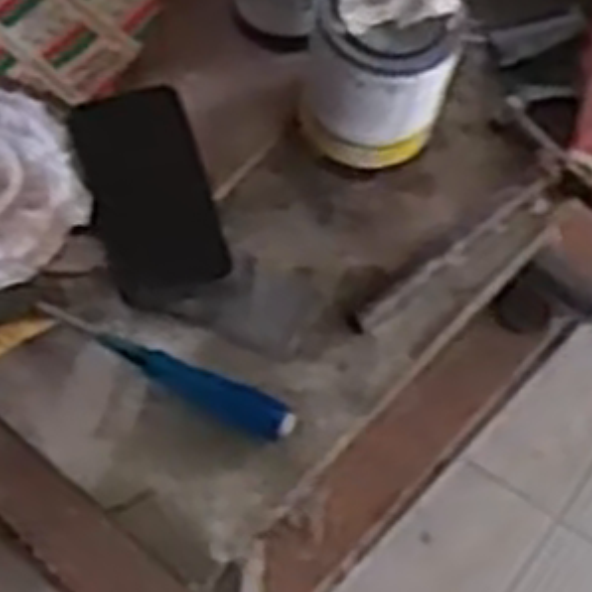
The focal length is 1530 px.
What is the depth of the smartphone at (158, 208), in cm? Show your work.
Edges: (115, 93), (177, 301)
Physical span across the view ≈ 15.6 cm
Span in the image = √((177 - 115)² + (301 - 93)²) = 217 px
Depth = focal length · physical span / span in the image = 1530 · 15.6 / 217 = 110.0 cm
